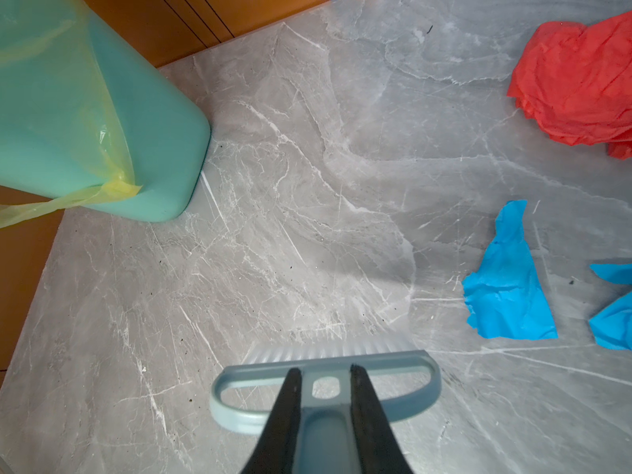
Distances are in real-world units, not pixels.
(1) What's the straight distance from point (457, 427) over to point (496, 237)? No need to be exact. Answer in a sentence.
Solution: The real-world distance between point (457, 427) and point (496, 237) is approximately 0.14 m.
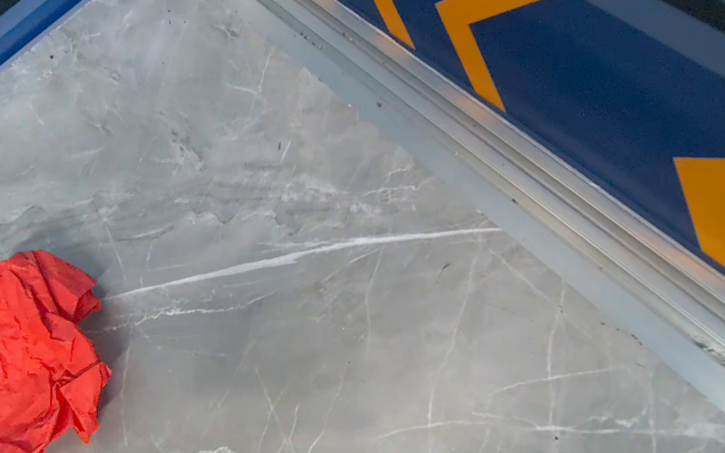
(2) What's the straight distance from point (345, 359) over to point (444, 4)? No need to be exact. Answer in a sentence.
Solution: The real-world distance between point (345, 359) and point (444, 4) is approximately 0.23 m.
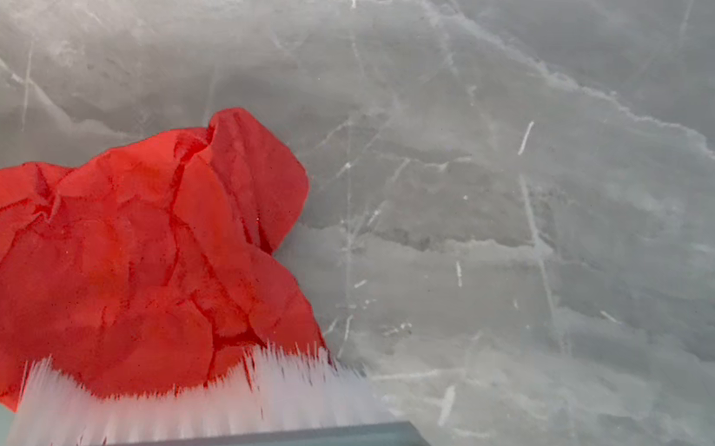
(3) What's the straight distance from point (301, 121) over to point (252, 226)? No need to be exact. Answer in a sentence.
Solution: The real-world distance between point (301, 121) and point (252, 226) is approximately 0.04 m.
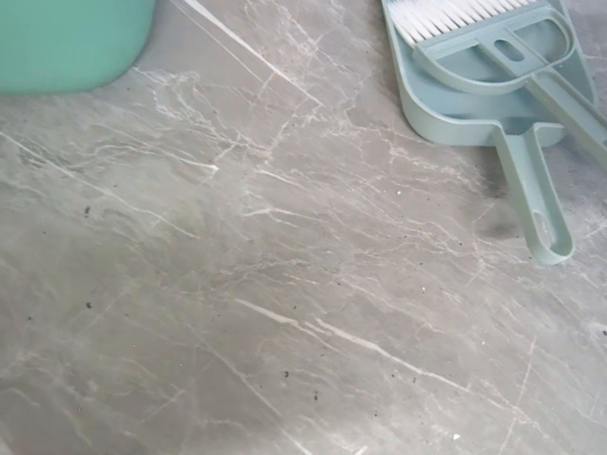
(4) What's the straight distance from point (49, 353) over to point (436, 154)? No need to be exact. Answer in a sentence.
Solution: The real-world distance between point (49, 353) and point (436, 154) is approximately 0.22 m.
